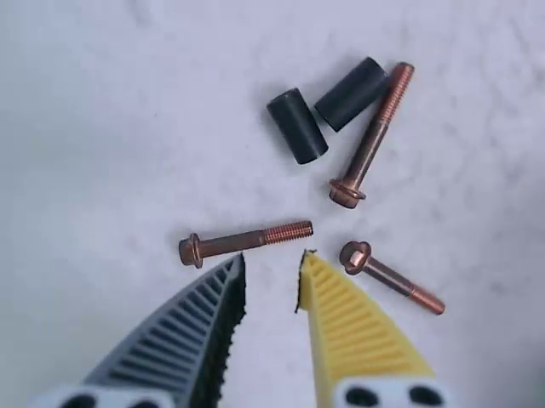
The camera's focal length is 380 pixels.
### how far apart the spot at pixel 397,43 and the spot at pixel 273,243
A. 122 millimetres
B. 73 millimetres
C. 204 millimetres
A

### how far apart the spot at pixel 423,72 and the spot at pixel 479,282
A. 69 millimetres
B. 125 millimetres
B

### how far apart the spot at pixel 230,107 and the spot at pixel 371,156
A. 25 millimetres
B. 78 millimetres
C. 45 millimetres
B

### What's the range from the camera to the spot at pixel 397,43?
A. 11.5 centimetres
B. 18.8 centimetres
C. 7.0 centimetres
B

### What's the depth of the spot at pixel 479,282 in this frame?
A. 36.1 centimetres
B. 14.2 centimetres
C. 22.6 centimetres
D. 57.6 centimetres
C

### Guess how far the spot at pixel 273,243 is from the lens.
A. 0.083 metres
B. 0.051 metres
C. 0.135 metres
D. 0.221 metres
D

